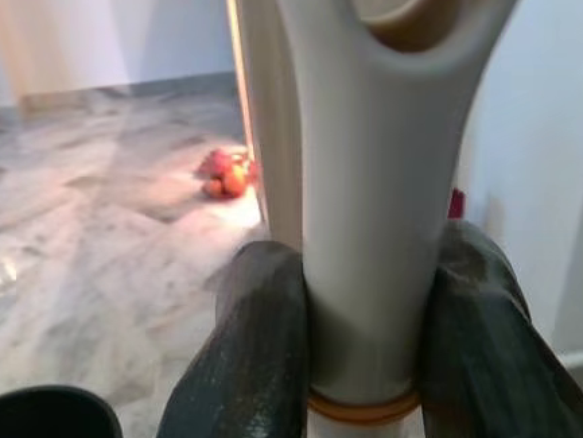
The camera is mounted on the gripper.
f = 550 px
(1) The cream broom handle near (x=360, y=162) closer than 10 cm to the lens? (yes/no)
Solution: yes
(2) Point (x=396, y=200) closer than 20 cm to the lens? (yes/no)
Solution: yes
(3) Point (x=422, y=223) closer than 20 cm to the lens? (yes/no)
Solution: yes
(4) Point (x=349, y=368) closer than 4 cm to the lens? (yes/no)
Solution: no
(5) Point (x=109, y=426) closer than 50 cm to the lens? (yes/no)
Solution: no
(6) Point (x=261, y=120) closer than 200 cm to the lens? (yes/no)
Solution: yes
